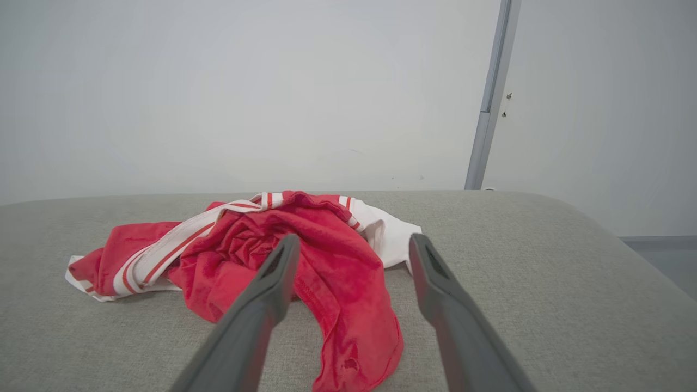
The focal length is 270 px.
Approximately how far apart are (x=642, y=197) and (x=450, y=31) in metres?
0.67

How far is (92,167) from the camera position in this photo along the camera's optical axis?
1.944 ft

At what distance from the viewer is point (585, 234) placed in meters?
0.33

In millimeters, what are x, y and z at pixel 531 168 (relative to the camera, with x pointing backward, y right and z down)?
(-624, 434, -63)

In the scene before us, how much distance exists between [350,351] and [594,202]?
31.37 inches

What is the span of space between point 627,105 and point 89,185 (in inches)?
48.25

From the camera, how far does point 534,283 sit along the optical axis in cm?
25.0

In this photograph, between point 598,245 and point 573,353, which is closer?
point 573,353

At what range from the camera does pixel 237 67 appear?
0.50 metres

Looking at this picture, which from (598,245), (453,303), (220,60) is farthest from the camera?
(220,60)

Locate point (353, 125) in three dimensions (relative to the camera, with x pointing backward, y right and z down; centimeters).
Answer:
(-54.2, 1.3, -14.0)

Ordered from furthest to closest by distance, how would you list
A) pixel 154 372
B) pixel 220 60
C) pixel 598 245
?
pixel 220 60
pixel 598 245
pixel 154 372

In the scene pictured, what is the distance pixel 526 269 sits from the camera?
0.27m

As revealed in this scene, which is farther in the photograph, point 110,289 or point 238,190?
point 238,190

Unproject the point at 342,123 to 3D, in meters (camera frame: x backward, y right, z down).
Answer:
(-0.540, -0.009, -0.144)

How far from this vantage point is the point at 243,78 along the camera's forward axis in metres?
0.51

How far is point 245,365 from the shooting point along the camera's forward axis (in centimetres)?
6.4

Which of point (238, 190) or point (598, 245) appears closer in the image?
point (598, 245)

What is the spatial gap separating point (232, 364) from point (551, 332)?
0.25 m

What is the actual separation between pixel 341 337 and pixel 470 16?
54.6 centimetres

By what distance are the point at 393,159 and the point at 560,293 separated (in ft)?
1.26

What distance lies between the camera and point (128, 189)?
0.61m

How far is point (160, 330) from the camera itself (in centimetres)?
21.6
